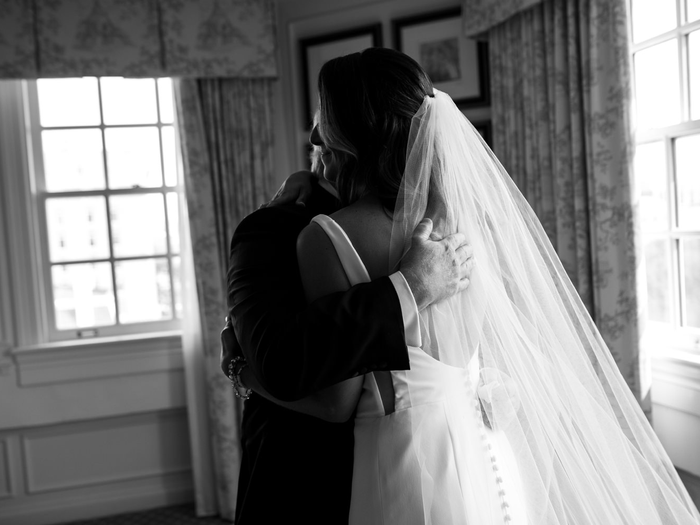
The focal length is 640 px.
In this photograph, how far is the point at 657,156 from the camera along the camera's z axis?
264 cm

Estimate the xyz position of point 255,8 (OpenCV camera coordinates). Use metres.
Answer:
(-0.53, -1.42, 3.60)

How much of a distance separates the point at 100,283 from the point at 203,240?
71 cm

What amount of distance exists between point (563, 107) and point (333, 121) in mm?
1914

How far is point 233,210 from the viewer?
3.64 metres

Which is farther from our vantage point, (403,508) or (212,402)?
(212,402)

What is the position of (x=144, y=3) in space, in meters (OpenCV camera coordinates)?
(-1.10, -1.39, 3.46)

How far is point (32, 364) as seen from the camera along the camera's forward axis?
3538 millimetres

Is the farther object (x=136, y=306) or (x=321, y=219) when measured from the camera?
(x=136, y=306)

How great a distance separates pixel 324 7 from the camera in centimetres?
370

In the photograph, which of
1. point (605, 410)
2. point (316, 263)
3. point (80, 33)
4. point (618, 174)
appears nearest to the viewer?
point (316, 263)

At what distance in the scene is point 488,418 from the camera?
121 centimetres

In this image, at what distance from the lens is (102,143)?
377 cm

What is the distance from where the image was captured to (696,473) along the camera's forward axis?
92.2 inches

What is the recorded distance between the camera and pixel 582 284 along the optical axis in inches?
104

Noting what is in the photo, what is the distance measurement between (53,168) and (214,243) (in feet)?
3.45

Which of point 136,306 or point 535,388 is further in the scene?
point 136,306

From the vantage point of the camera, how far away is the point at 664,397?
2.50 meters

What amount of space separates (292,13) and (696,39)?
223 centimetres

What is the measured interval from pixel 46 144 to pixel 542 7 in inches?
109

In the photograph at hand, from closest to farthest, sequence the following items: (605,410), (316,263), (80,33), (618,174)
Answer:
(316,263)
(605,410)
(618,174)
(80,33)

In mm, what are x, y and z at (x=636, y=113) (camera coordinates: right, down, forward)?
(1235, -644, 2756)

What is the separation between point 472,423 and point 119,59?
299 cm
